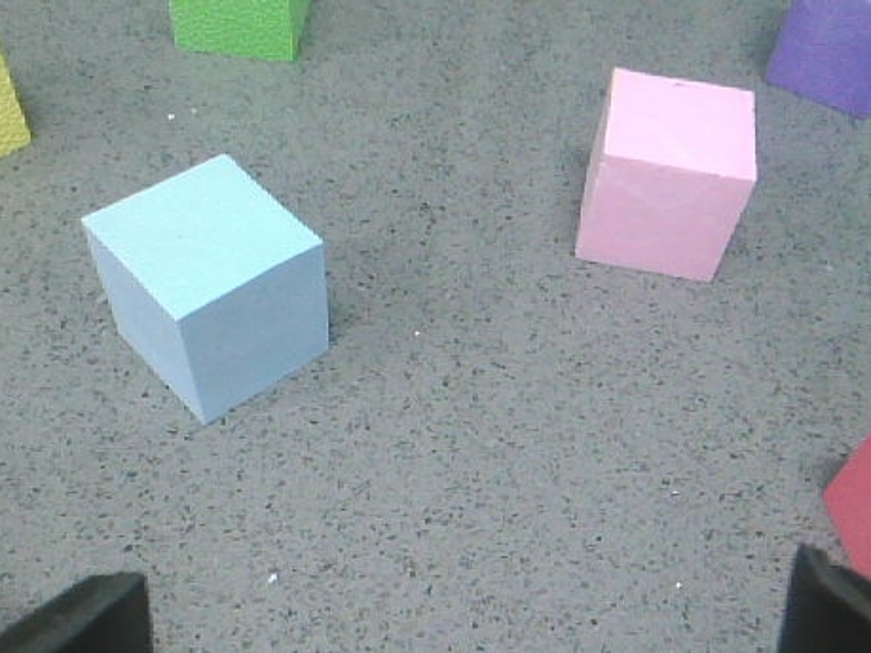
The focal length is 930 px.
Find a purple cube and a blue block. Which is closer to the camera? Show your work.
Purple cube: pixel (839, 48), depth: about 48.1 cm
Blue block: pixel (211, 274), depth: about 31.6 cm
Compare the depths: 31.6 < 48.1
Closer to the camera: blue block
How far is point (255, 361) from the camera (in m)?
0.347
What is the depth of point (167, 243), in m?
0.322
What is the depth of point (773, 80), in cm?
51.0
